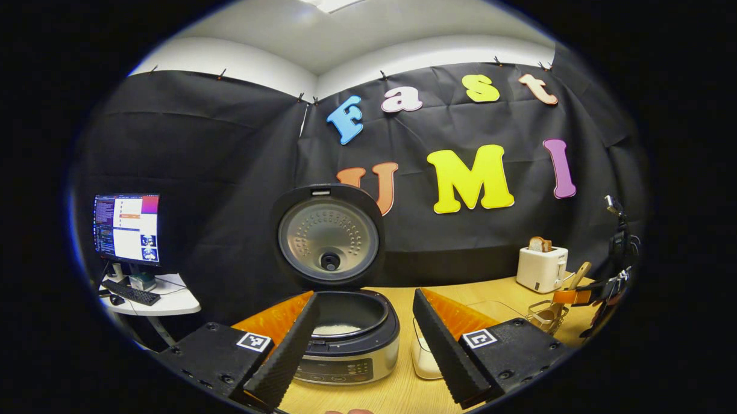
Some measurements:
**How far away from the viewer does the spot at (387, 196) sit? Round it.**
Approximately 83 cm.

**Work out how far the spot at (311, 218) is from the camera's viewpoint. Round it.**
Estimated at 34 cm.

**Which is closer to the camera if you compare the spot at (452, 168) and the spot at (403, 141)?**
It's the spot at (452, 168).

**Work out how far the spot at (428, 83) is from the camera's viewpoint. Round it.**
Roughly 77 cm.

